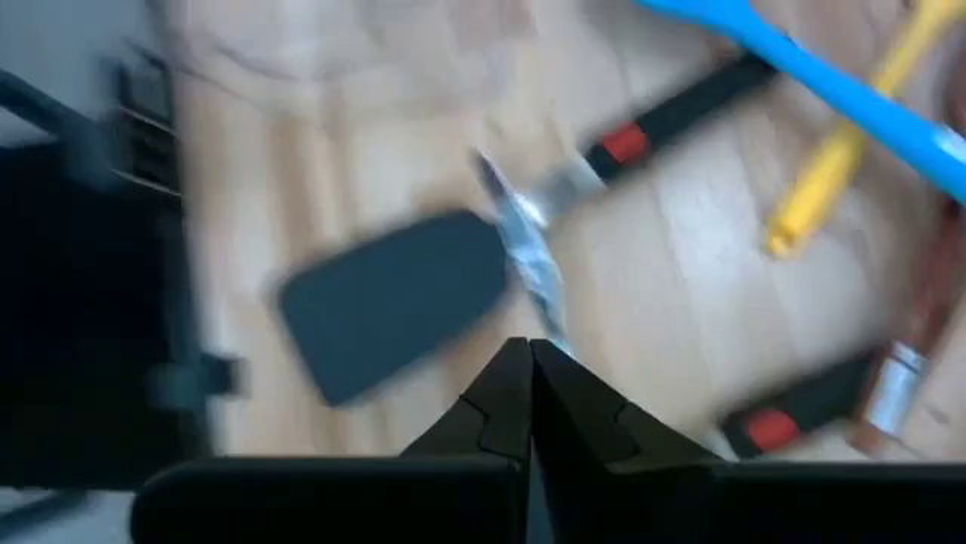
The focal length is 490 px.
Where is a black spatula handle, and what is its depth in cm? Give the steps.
Position in the image: (628, 144)
Opposite edges: (593, 168), (763, 61)
Span in the image = √((763 - 593)² + (168 - 61)²) = 201 px
Physical span ≈ 9.9 cm
Distance from the camera = focal length × physical span / span in the image = 490 × 9.9 / 201 = 24.1 cm
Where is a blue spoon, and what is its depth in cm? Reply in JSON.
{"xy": [927, 144], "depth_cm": 20.8}
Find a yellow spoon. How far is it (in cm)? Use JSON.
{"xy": [826, 174], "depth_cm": 23.5}
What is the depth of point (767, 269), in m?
0.244
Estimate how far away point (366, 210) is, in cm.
29.0
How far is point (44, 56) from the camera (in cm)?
35.2
